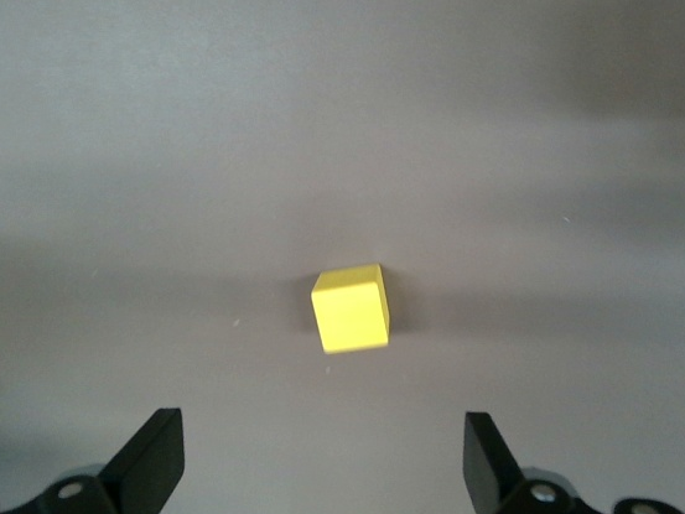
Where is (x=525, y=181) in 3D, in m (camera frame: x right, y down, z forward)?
(0.140, -0.058, 0.361)

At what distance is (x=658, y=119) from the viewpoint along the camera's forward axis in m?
0.337

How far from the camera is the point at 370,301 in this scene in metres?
0.352

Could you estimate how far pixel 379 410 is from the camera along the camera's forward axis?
429 mm

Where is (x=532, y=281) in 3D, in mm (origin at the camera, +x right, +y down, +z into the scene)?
(153, 20, 382)

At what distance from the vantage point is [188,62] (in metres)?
0.365

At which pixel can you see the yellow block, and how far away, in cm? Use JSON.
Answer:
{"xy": [353, 310], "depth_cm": 35.6}

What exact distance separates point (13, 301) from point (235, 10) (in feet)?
1.061

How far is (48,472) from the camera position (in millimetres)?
489

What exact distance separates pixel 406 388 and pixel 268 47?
0.985ft

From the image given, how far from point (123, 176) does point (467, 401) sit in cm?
34.8

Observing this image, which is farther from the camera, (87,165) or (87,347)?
(87,347)

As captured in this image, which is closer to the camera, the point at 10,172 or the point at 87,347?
the point at 10,172

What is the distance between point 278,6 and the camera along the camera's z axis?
347mm

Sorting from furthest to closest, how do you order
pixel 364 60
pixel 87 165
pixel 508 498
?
pixel 87 165 > pixel 364 60 > pixel 508 498

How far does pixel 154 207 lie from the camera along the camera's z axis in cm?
40.0

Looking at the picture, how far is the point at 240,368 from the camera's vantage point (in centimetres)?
43.3

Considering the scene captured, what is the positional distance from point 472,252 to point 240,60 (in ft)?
0.761
